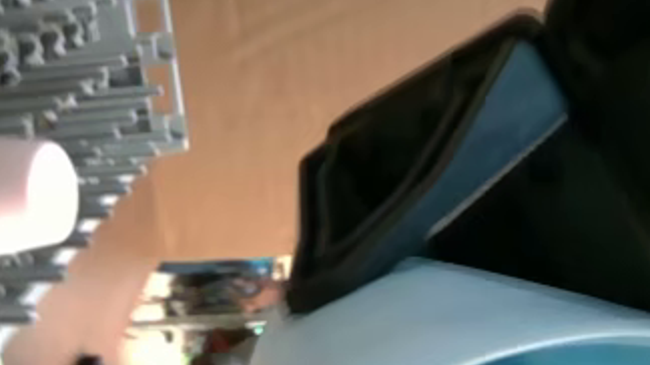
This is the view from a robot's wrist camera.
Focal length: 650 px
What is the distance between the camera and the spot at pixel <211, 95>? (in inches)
36.2in
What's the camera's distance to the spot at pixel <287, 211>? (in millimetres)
979mm
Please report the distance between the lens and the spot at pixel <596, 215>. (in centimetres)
16.0cm
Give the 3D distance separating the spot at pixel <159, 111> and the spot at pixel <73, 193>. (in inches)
15.7in
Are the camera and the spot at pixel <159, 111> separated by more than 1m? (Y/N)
N
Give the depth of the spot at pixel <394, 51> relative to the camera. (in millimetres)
891mm
